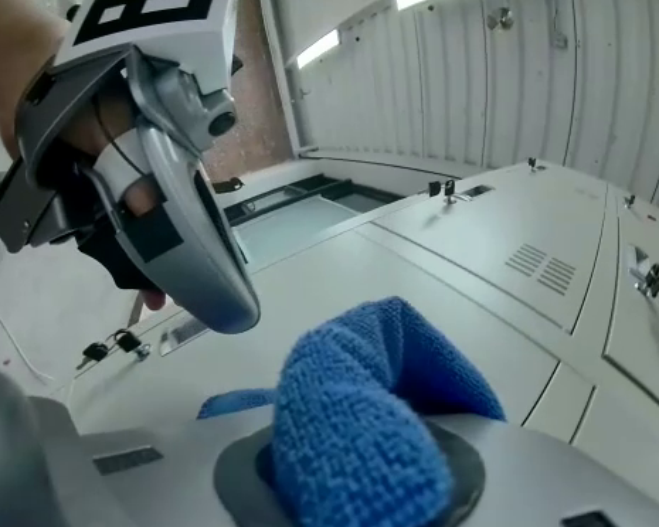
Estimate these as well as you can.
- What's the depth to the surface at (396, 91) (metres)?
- The distance from the camera to the surface at (396, 91) is 2.179 m.
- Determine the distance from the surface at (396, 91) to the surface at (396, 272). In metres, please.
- As the crow flies, the surface at (396, 91) to the surface at (396, 272) is 2.988 m.
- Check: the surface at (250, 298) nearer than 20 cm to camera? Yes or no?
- Yes.
